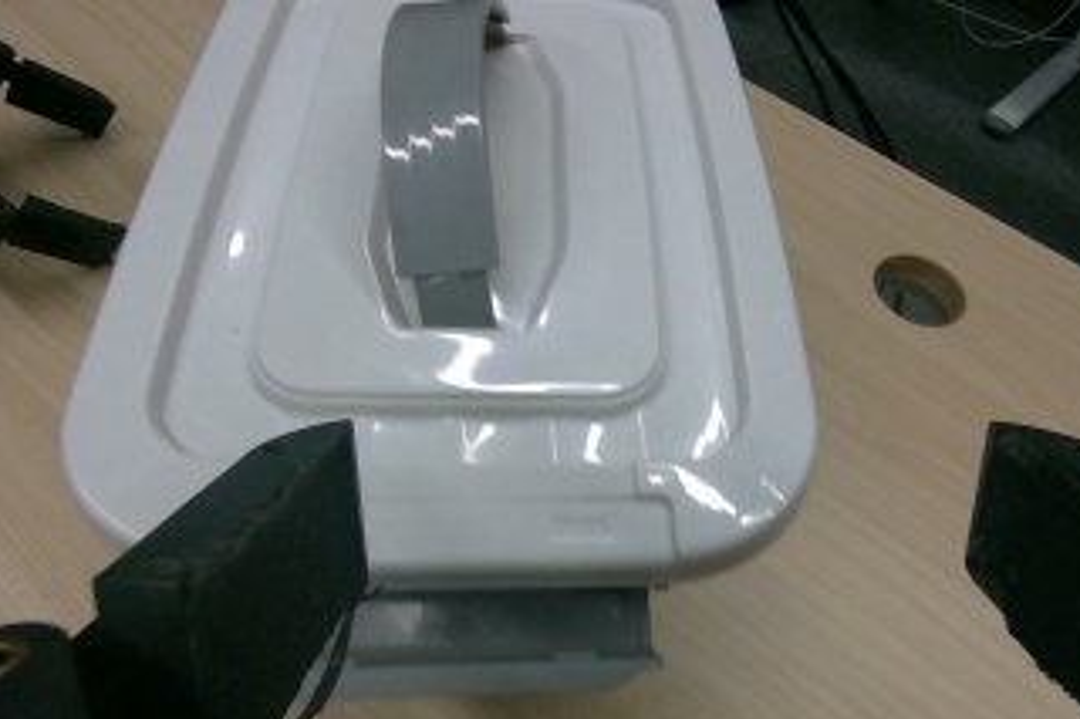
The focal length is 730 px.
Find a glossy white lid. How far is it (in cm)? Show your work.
Position in the image: (585, 437)
Edge pixels: (109, 293), (791, 293)
Size in pixels = 791 - 109 = 682 px
True size: about 16.2 cm
Distance from the camera = focal length * true size / size in pixels = 730 * 16.2 / 682 = 17.3 cm
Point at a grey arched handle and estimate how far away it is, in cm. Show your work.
Position in the image: (437, 32)
Edge pixels: (386, 163), (487, 163)
Size in pixels = 487 - 386 = 101 px
True size: about 2.3 cm
Distance from the camera = focal length * true size / size in pixels = 730 * 2.3 / 101 = 16.6 cm
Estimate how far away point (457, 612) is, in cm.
15.7
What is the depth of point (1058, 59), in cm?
162.4
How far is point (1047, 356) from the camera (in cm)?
36.4
